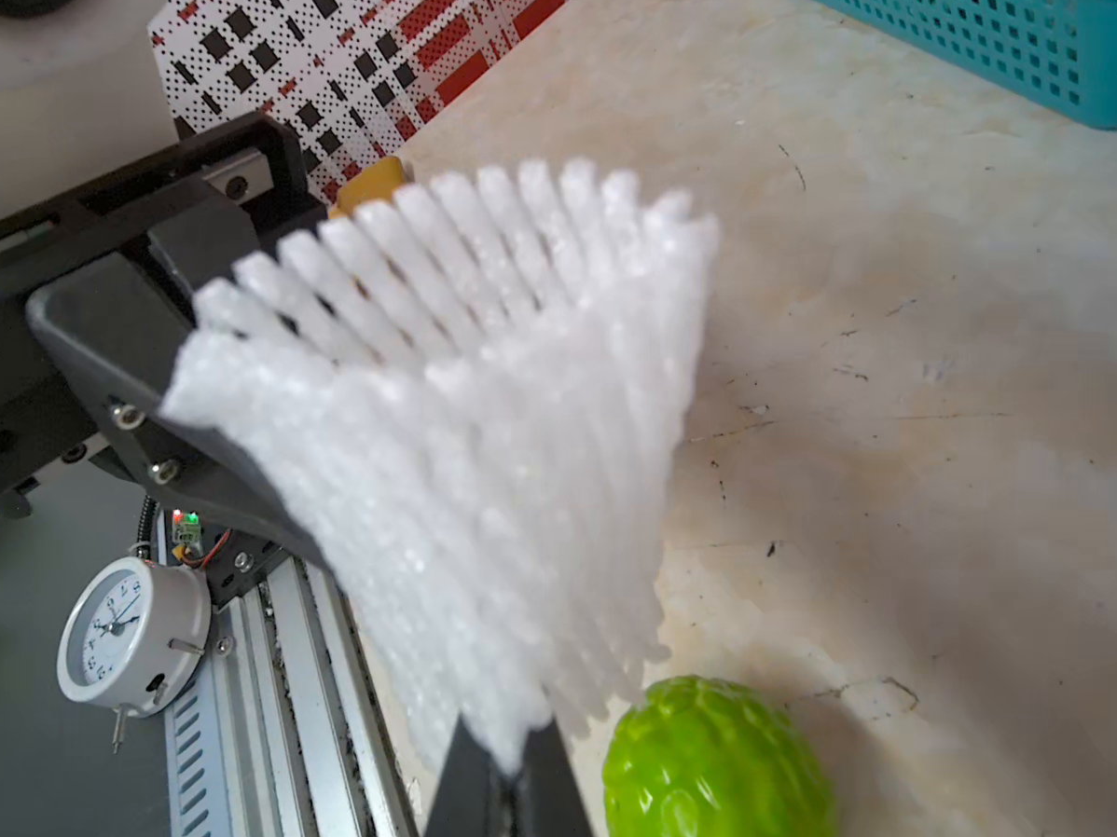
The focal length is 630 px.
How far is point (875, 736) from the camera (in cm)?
23.1
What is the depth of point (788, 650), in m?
0.26
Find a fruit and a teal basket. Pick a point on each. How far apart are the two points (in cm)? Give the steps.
Fruit: at (720, 796), depth ≈ 18.8 cm
Teal basket: at (1093, 27), depth ≈ 26.9 cm
Gap across the image ≈ 32.0 cm
Depth gap = 26.9 − 18.8 = 8.1 cm
Distance = √(gap across the image² + depth gap²) = √(32.0² + 8.1²) = 33.0 cm
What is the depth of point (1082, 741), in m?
0.21
